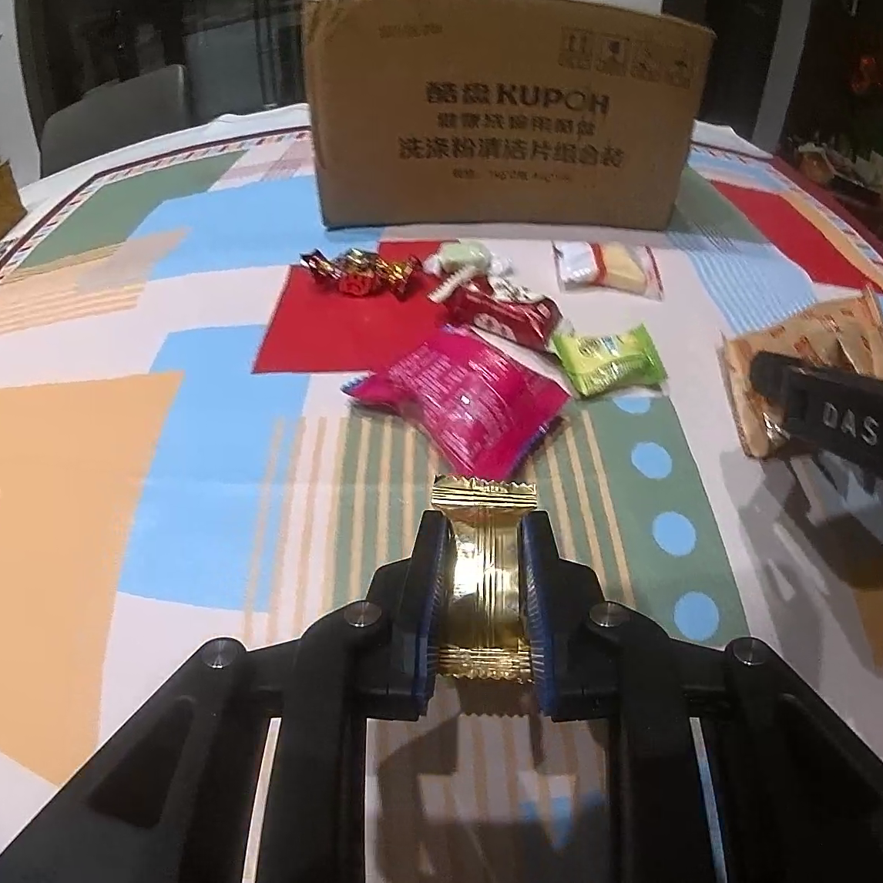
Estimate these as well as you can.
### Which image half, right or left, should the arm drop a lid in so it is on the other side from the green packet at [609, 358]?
left

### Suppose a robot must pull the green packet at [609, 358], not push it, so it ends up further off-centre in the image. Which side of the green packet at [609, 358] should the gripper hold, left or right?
right

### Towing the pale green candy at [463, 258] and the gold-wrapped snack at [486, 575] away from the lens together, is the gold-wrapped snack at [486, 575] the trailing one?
yes

